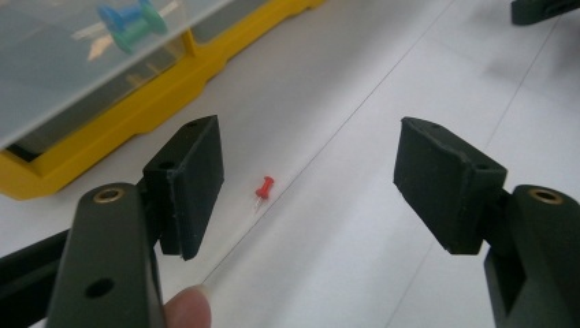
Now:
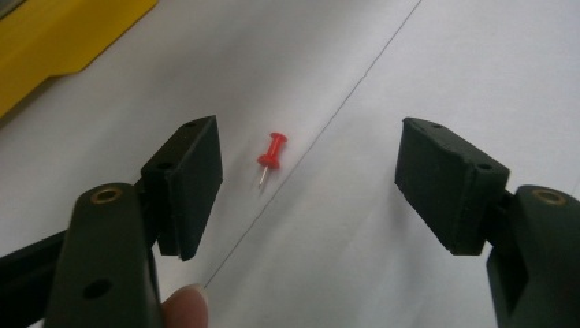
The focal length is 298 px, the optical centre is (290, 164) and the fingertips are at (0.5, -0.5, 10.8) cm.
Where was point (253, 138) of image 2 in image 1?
[252, 179]
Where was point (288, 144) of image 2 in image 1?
[274, 184]
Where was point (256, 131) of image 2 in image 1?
[254, 175]
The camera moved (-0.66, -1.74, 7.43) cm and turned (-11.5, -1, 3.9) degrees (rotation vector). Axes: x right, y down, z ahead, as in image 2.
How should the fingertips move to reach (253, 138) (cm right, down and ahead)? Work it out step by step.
Match in image 1: (252, 179)
Lens distortion: small
With the camera's turn undone = (252, 179) rotated by (11.5, 1, -3.9) degrees = (256, 121)
Disparity in y = 121 - 138 = -17 px
Pixels from centre = 121 - 164 = -43 px
Depth = (focal length * move down - pixels from centre * move ahead) / disparity = (298 * (-1.74) - (-43) * 7.43) / (-17) = (-518.52 - (-319.49)) / (-17) = -199.03 / (-17) = 11.7 cm
Right of the camera = (x - centre x) * depth / focal length = (253 - 290) * 11.7 / 298 = -1.5 cm
Down from the camera = (y - centre y) * depth / focal length = (138 - 164) * 11.7 / 298 = -1.0 cm
Offset = (right, down, depth) - fingertips = (-1.5, -1.0, 11.7) - (0.5, -0.5, 10.8) = (-2.0, -0.5, 0.9) cm
Between the fingers? maybe
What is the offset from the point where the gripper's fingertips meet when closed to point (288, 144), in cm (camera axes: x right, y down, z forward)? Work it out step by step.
Match in image 1: (274, 184)
Lens distortion: small
With the camera's turn undone = (274, 184) rotated by (11.5, 1, -3.9) degrees = (278, 125)
Disparity in y = 125 - 144 = -19 px
Pixels from centre = 125 - 164 = -39 px
Depth = (focal length * move down - pixels from centre * move ahead) / disparity = (298 * (-1.74) - (-39) * 7.43) / (-19) = (-518.52 - (-289.77)) / (-19) = -228.75 / (-19) = 12.0 cm
Right of the camera = (x - centre x) * depth / focal length = (288 - 290) * 12.0 / 298 = -0.1 cm
Down from the camera = (y - centre y) * depth / focal length = (144 - 164) * 12.0 / 298 = -0.8 cm
Offset = (right, down, depth) - fingertips = (-0.1, -0.8, 12.0) - (0.5, -0.5, 10.8) = (-0.6, -0.3, 1.2) cm
Between the fingers? maybe
